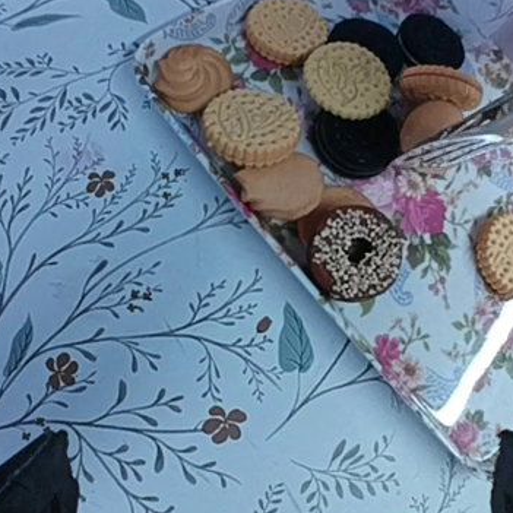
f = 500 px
**Question:** Gripper needs clearance from the golden cookie at (347, 79). Right or left?
[a] right [b] left
**Answer:** [b]

**Question:** Going by the photo, to move the golden cookie at (347, 79) to where the flowered tray at (466, 357) is, would you go right or left?
[a] left [b] right
**Answer:** [b]

**Question:** If the flowered tray at (466, 357) were slid to the golden cookie at (347, 79), which way would it move in the image, down or up?
[a] down [b] up
**Answer:** [b]

**Question:** Will the fingertips stop short of the flowered tray at (466, 357) if the gripper is pushed forward 210 millimeters?
[a] No [b] Yes
**Answer:** [a]

